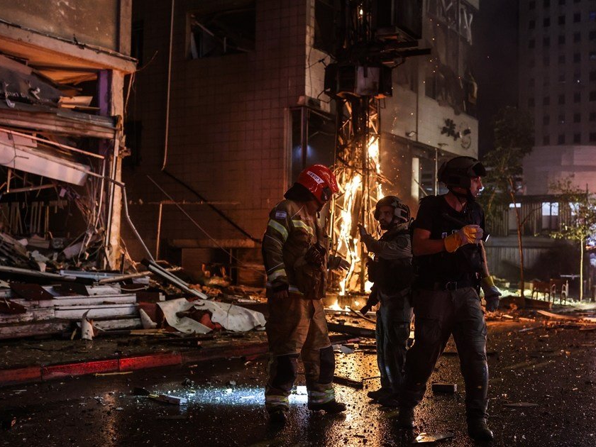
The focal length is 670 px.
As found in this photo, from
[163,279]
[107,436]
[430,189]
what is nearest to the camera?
[107,436]

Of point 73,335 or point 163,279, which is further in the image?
point 163,279

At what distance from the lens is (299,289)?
227 inches

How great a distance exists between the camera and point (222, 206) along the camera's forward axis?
2029 cm

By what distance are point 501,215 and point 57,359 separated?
3558cm

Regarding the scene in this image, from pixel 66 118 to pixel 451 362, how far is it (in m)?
8.27

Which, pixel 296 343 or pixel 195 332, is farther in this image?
pixel 195 332

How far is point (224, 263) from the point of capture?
20.7 meters

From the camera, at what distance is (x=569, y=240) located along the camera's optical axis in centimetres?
3716

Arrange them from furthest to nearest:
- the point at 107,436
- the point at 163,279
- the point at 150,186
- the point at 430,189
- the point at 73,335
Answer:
the point at 430,189 > the point at 150,186 > the point at 163,279 > the point at 73,335 > the point at 107,436

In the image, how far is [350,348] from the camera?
10.8 m

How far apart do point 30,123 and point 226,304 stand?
15.6ft

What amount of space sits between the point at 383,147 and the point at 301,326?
58.8ft

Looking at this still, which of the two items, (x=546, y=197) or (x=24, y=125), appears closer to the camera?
(x=24, y=125)

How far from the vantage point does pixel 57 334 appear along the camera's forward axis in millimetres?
10479

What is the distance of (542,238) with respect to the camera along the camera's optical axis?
4356 cm

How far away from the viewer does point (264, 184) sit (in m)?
19.5

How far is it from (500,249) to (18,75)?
34219 mm

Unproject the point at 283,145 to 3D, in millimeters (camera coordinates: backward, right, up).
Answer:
(-19236, -410, 2233)

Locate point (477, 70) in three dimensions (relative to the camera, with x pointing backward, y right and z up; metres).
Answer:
(-28.89, 7.87, 6.72)

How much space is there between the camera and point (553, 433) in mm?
5179

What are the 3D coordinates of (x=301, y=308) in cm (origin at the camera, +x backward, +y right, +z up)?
(-578, 3, -73)

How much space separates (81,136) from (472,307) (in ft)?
33.6
